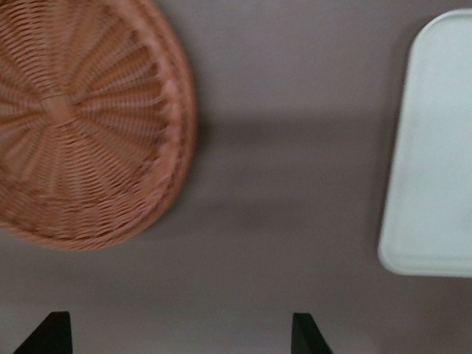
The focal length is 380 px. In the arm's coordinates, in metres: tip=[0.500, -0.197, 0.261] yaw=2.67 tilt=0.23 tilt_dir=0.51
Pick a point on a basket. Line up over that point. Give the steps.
Basket: pixel (45, 103)
Where the gripper would land: (230, 161)
Offset right in the image ≈ -0.192 m
Offset up in the image ≈ 0.062 m
Image right, in the arm's axes = (cos(yaw), sin(yaw)) = (cos(2.67), sin(2.67)) = (-0.891, 0.454)
Image up, in the arm's axes = (-sin(yaw), cos(yaw)) = (-0.454, -0.891)
Move = offset right × image right + offset up × image up = -0.192 × (-0.891, 0.454) + 0.062 × (-0.454, -0.891) = (0.143, -0.142) m
Goal = tip + move = (0.500, -0.197) + (0.143, -0.142) = (0.643, -0.339) m
Length of the move = √(0.143² + (-0.142)²) = 0.202 m
Already lined up (within 0.02 m)? 0.202 ≥ 0.02, so no
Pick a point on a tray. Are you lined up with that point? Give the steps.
Tray: pixel (466, 153)
Where the gripper would land: (230, 161)
Offset right in the image ≈ 0.236 m
Offset up in the image ≈ 0.015 m
Image right, in the arm's axes = (cos(yaw), sin(yaw)) = (cos(2.67), sin(2.67)) = (-0.891, 0.454)
Image up, in the arm's axes = (-sin(yaw), cos(yaw)) = (-0.454, -0.891)
Move = offset right × image right + offset up × image up = 0.236 × (-0.891, 0.454) + 0.015 × (-0.454, -0.891) = (-0.217, 0.094) m
Goal = tip + move = (0.500, -0.197) + (-0.217, 0.094) = (0.283, -0.103) m
Length of the move = √((-0.217)² + 0.094²) = 0.236 m
Lined up (within 0.02 m)? 0.236 ≥ 0.02, so no
